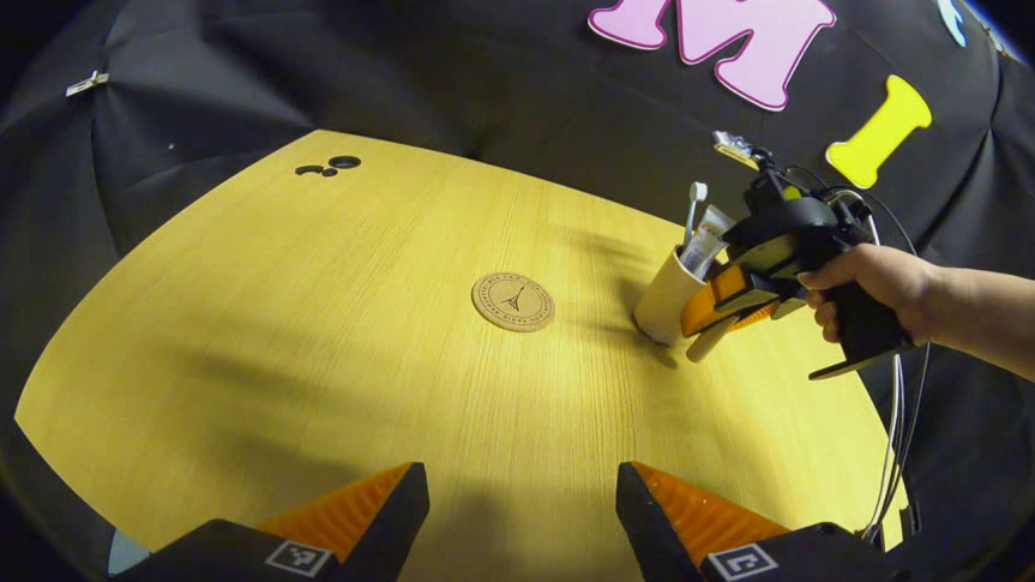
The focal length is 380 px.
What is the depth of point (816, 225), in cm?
20.0
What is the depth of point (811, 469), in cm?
32.7
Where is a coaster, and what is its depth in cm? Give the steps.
Position in the image: (512, 301)
Endpoints: (475, 283), (550, 321)
Size in the image = √((550 - 475)² + (321 - 283)²) = 84 px
True size ≈ 8.8 cm
Distance = focal length × true size / size in the image = 380 × 8.8 / 84 = 39.8 cm
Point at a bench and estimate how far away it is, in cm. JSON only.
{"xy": [300, 340], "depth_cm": 27.1}
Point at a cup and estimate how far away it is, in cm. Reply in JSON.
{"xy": [661, 299], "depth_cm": 38.9}
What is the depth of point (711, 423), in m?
0.340
